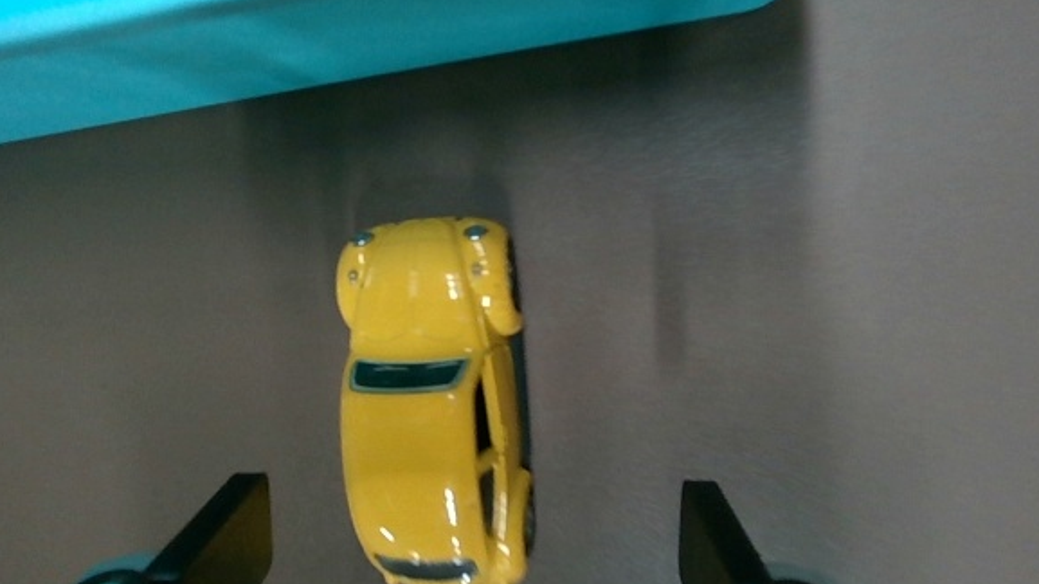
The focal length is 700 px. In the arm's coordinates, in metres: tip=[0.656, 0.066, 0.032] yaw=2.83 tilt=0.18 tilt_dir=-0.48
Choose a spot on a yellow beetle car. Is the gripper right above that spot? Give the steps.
Yellow beetle car: at (433, 401)
Going straight down, the gripper lands at: (485, 503)
Offset right in the picture ≈ -0.011 m
Offset up in the picture ≈ 0.027 m
Picture right, in the arm's axes = (cos(yaw), sin(yaw)) = (cos(2.83), sin(2.83)) = (-0.952, 0.307)
Picture up, in the arm's axes = (-sin(yaw), cos(yaw)) = (-0.307, -0.952)
Move = offset right · picture right + offset up · picture up = -0.011 · (-0.952, 0.307) + 0.027 · (-0.307, -0.952) = (0.002, -0.029) m
Target = tip + move = (0.656, 0.066) + (0.002, -0.029) = (0.658, 0.037) m
Length of the move = √(0.002² + (-0.029)²) = 0.029 m
Lined up (within 0.02 m)? 0.029 ≥ 0.02, so no
